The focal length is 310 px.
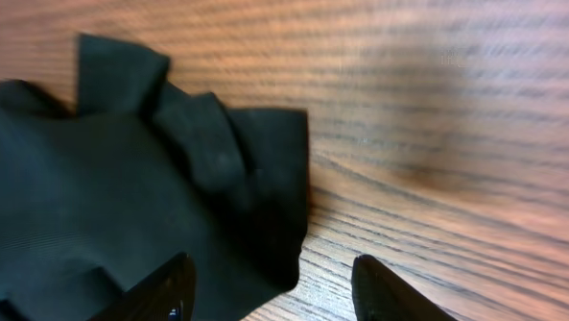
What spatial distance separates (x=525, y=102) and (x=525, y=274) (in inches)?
2.40

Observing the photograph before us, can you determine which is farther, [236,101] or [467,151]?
[236,101]

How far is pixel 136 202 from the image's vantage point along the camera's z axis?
132 mm

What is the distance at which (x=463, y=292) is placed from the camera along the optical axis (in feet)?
0.404

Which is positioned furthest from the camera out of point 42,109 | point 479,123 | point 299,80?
point 42,109

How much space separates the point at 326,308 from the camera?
147 millimetres

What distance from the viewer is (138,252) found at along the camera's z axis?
0.129 m

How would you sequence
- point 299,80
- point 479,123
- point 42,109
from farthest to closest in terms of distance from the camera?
point 42,109 > point 299,80 > point 479,123

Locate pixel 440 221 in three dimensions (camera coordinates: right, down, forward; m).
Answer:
(0.060, 0.023, 0.122)

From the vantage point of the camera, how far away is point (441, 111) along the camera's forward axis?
115 millimetres

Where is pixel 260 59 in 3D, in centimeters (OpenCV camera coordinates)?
(-1.1, -4.5, 13.8)

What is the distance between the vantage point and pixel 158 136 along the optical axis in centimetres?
15.4

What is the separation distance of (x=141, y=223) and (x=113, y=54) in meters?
0.099

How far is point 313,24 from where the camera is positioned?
0.415 ft

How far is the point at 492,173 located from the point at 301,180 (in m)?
0.071

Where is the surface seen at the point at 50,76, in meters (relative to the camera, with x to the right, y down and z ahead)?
(-0.151, -0.054, 0.193)

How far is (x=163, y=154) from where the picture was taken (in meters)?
0.143

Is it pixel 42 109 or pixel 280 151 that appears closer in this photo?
pixel 280 151

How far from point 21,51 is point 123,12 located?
98mm

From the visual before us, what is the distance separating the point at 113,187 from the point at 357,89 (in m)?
0.111

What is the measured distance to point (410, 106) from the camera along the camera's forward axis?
4.67 inches

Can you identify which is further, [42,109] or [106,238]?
[42,109]

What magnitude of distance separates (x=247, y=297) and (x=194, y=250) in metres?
0.029
